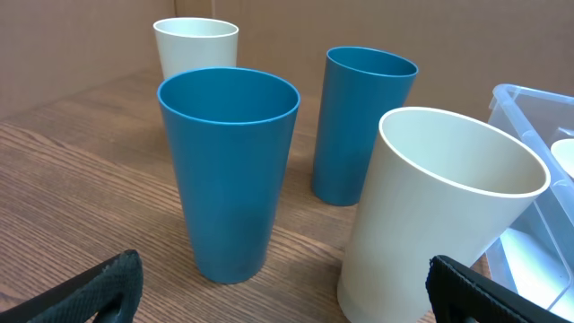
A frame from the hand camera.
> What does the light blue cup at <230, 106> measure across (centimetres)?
about 7.4 cm
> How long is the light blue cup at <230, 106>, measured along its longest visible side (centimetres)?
about 16.4 cm
